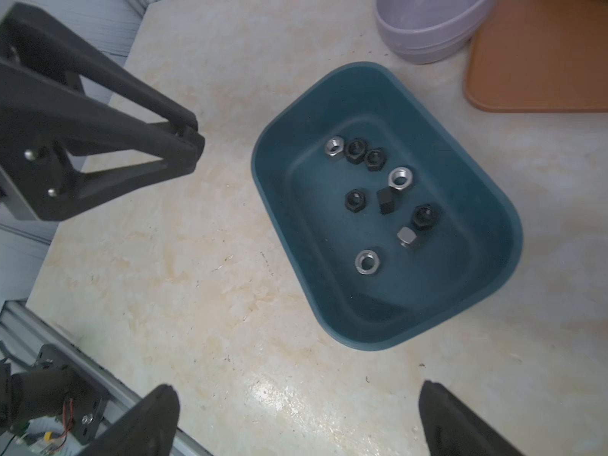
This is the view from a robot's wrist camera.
the point at column 92, row 269 camera depth:
45.1 cm.
the point at column 515, row 320 camera depth:
21.1 cm.
the point at column 148, row 89 camera depth:
13.9 cm.
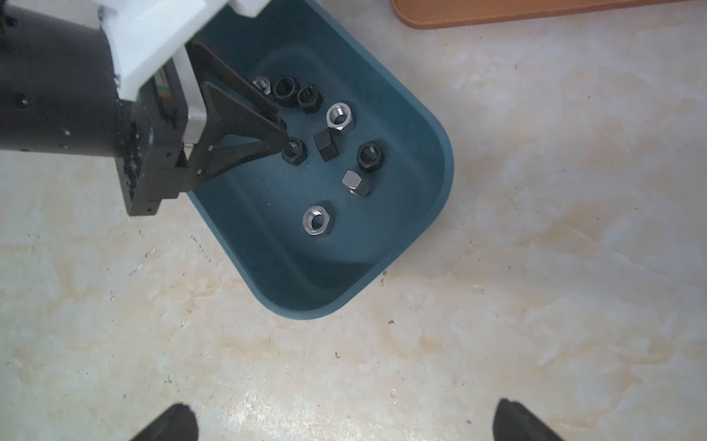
the point at column 395, row 165 camera depth:
27.0 cm.
the point at column 612, row 282 camera depth:
22.2 cm.
the point at column 188, row 220 camera depth:
31.2 cm.
